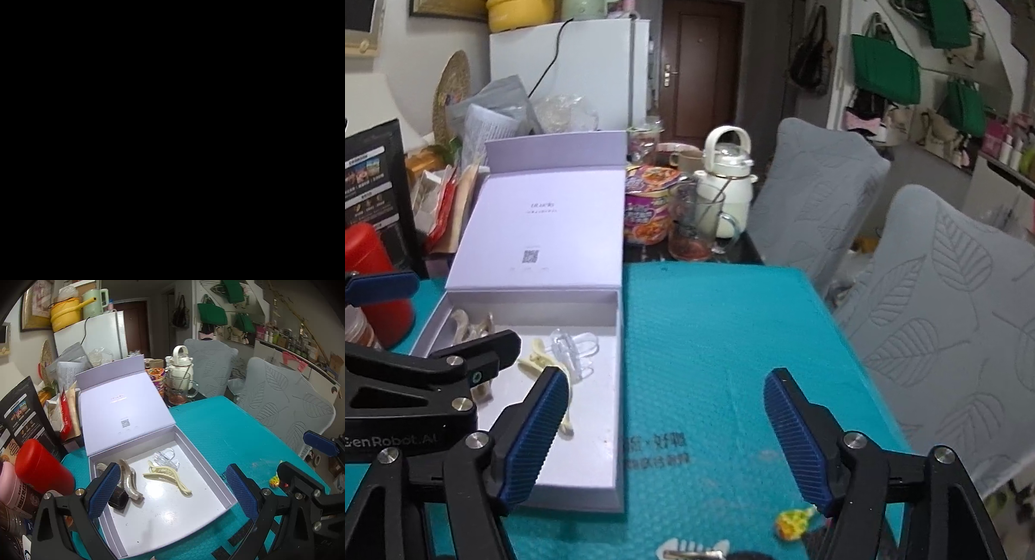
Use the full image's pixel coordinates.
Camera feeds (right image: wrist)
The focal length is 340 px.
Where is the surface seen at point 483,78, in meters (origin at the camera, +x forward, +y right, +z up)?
(0.826, -0.685, 0.692)

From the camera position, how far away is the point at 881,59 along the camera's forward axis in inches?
49.66

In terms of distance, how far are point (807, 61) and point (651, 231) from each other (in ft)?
6.387

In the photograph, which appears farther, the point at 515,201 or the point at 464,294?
the point at 515,201

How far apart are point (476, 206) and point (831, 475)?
50.3 cm

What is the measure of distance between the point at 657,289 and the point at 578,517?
0.298 m

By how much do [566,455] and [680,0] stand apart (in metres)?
4.069

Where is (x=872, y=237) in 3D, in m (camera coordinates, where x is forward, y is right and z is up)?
(1.915, 1.178, 0.271)

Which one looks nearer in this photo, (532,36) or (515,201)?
(515,201)

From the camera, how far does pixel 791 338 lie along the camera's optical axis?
15.41 inches

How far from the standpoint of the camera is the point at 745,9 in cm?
274.7

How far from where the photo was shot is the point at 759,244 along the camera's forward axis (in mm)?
899

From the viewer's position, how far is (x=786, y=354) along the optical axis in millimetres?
372

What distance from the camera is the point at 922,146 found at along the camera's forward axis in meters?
1.718

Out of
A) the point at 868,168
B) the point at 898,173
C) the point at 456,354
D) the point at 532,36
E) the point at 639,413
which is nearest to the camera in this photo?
the point at 456,354

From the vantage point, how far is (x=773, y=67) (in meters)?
2.680

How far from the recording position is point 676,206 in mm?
498
